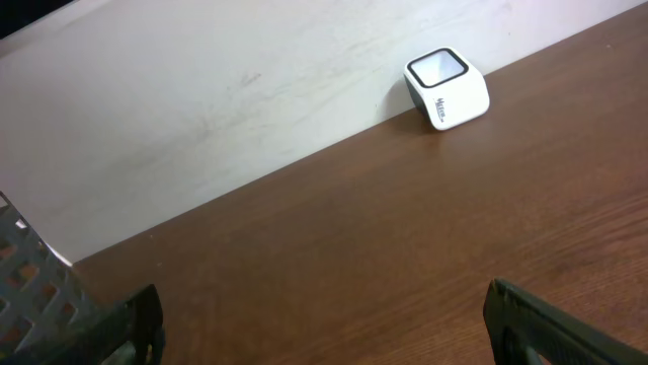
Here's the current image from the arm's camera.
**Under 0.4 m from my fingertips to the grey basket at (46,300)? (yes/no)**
Yes

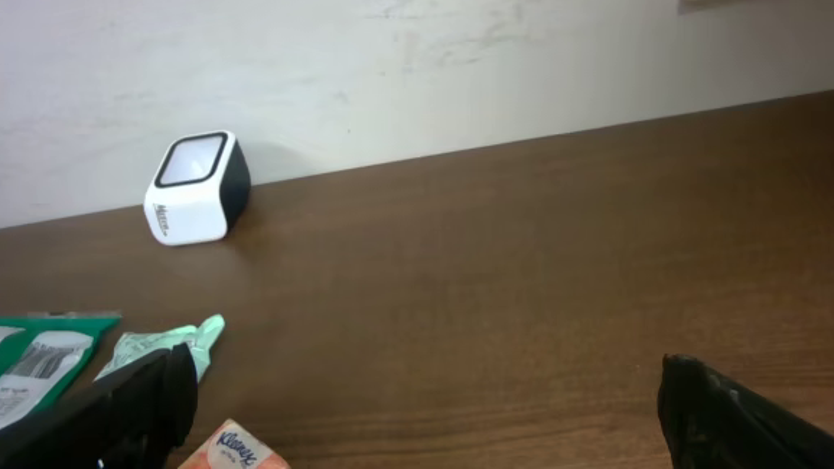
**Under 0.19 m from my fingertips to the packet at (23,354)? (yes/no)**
No

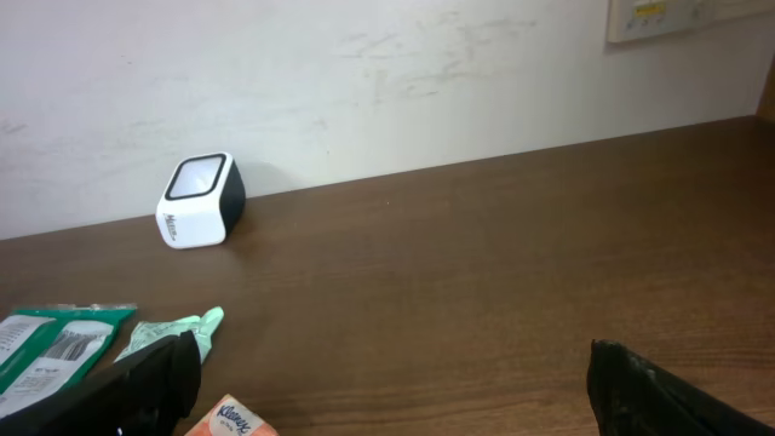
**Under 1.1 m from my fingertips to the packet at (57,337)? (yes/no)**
Yes

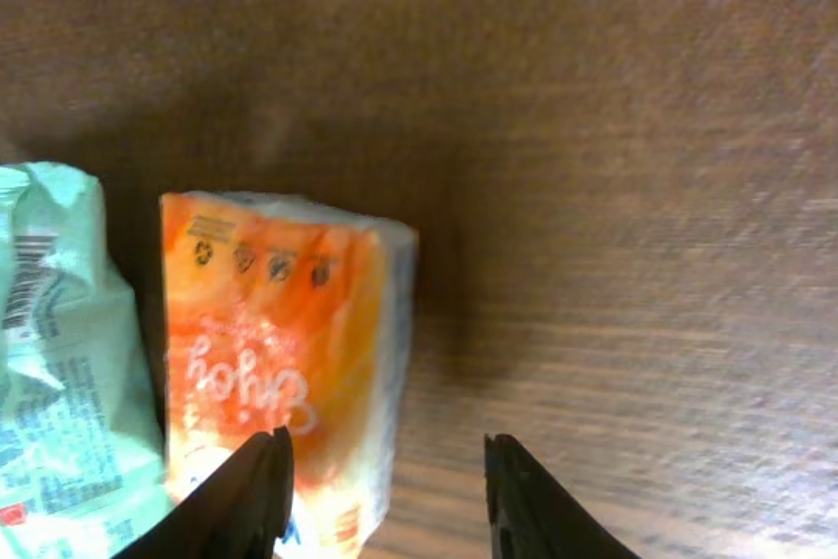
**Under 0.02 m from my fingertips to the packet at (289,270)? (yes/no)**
No

